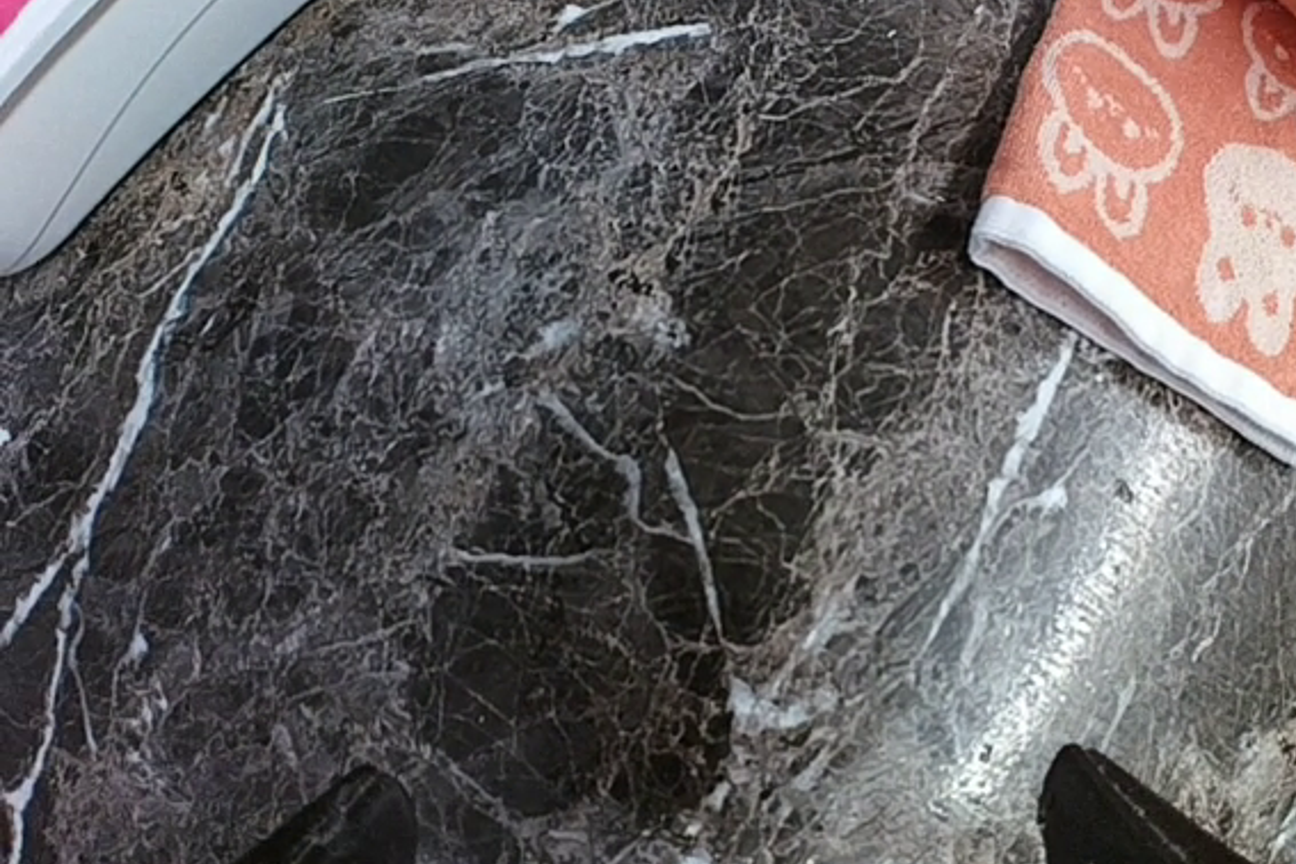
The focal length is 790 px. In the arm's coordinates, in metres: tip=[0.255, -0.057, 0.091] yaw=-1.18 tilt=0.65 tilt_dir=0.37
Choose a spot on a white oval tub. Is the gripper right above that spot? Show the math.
White oval tub: pixel (184, 5)
Where the gripper would land: (725, 714)
Offset right in the picture ≈ -0.143 m
Offset up in the picture ≈ 0.175 m
Picture right, in the arm's axes = (cos(yaw), sin(yaw)) = (cos(-1.18), sin(-1.18)) = (0.381, -0.925)
Picture up, in the arm's axes = (-sin(yaw), cos(yaw)) = (0.925, 0.381)
Move = offset right · picture right + offset up · picture up = -0.143 · (0.381, -0.925) + 0.175 · (0.925, 0.381) = (0.107, 0.199) m
New position = tip + move = (0.255, -0.057) + (0.107, 0.199) = (0.362, 0.142) m
Length of the move = √(0.107² + 0.199²) = 0.226 m
Lined up (within 0.02 m)? 0.226 ≥ 0.02, so no
